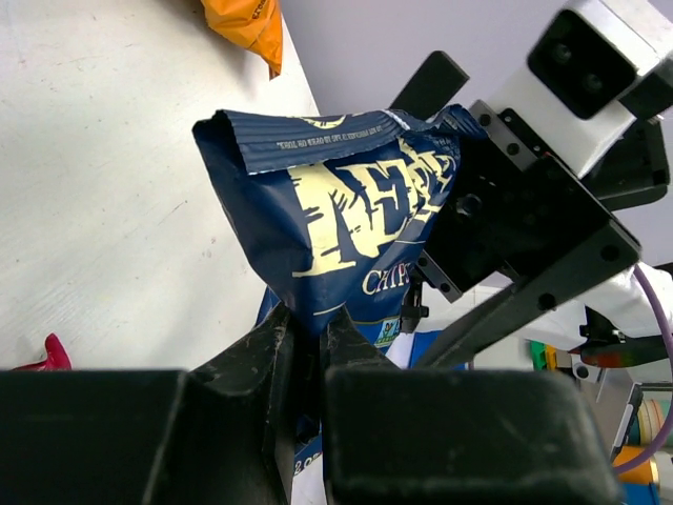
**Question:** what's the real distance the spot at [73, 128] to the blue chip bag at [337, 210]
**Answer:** 27.7 cm

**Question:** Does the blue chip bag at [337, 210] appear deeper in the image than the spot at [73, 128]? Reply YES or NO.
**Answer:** NO

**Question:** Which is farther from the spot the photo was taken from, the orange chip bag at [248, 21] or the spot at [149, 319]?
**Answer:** the orange chip bag at [248, 21]

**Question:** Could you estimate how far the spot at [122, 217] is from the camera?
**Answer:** 32.4 cm

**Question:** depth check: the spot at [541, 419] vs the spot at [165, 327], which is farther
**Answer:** the spot at [165, 327]

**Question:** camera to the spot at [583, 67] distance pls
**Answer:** 16.7 cm

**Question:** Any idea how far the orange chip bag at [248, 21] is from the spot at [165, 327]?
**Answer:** 31.7 cm

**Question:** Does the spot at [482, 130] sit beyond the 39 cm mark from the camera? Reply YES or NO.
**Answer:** NO

